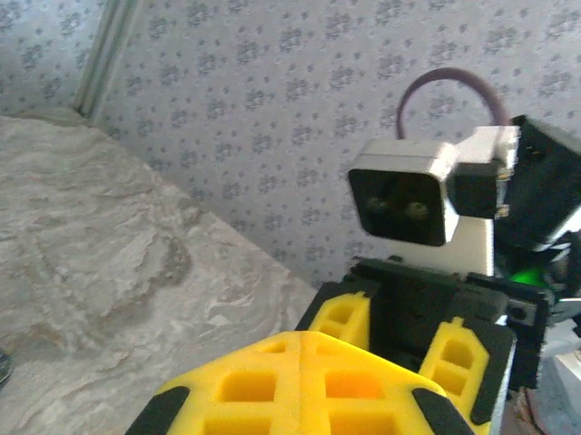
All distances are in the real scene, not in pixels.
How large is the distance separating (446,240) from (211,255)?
54.8 centimetres

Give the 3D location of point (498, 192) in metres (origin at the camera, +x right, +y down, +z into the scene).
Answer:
(0.079, -0.009, 0.133)

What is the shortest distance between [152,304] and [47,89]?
46.9 cm

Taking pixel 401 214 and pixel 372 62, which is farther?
pixel 372 62

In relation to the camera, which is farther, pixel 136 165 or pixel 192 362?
pixel 136 165

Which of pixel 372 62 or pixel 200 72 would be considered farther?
pixel 200 72

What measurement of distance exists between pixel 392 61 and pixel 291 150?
23.8 cm

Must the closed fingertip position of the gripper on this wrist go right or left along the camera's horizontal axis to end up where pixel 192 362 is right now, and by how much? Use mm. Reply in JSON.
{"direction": "left", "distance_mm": 130}

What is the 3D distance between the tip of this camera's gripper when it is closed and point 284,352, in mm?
16

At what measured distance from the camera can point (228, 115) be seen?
704 mm

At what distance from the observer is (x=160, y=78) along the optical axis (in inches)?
28.09

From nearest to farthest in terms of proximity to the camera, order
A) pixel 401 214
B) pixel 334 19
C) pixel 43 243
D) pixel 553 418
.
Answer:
1. pixel 401 214
2. pixel 43 243
3. pixel 334 19
4. pixel 553 418

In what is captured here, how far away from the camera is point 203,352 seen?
49.1 cm

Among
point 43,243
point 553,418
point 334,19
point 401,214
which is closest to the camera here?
point 401,214

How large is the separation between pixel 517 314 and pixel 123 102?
0.809 meters

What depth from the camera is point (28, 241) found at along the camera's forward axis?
46.1 cm

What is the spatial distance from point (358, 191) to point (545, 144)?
0.339 feet

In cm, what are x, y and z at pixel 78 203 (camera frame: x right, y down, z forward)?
(-33.0, -2.2, 55.5)

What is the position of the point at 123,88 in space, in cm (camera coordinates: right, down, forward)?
(-34.8, -27.2, 74.3)

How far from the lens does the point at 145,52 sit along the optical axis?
0.702 m

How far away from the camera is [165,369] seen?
44.3cm

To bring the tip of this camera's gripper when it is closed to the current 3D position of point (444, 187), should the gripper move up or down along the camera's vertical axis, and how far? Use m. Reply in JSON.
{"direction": "up", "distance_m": 0.045}

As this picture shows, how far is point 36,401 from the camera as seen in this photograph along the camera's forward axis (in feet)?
1.127

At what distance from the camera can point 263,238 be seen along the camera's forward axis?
78.0cm

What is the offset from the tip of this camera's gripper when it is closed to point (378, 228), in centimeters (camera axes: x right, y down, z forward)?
(3.5, -3.0, 5.4)

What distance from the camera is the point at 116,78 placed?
73.8 centimetres
